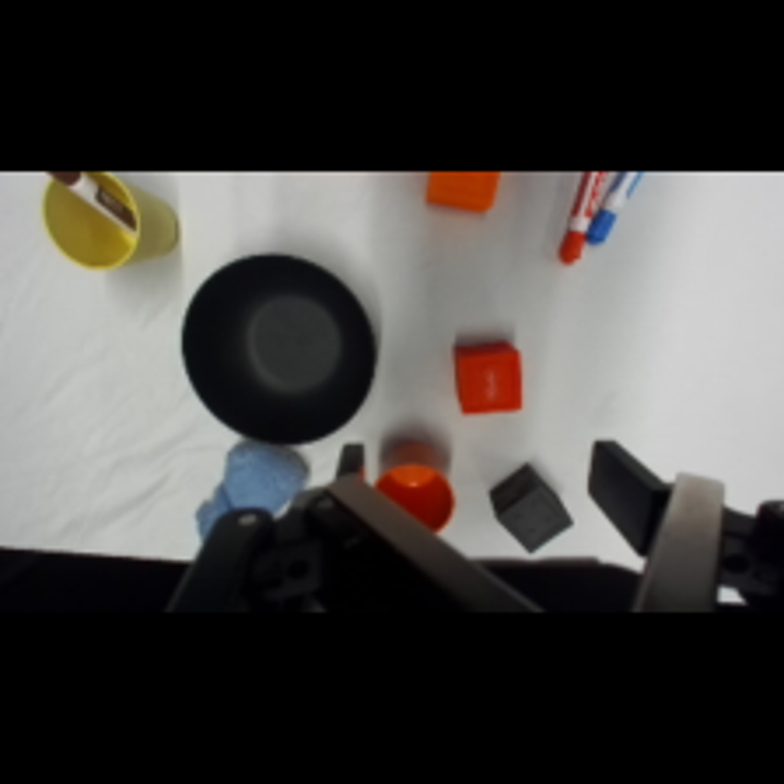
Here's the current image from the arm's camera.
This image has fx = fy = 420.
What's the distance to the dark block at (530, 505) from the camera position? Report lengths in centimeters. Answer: About 43.6 cm.
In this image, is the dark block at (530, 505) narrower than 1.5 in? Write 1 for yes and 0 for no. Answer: 0
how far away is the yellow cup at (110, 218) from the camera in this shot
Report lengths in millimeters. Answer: About 366 mm.
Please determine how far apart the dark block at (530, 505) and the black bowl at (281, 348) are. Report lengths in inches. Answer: About 12.0 in.
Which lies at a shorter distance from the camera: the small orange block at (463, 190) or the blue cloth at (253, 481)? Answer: The small orange block.
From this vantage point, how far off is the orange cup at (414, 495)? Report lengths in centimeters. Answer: About 46.0 cm.
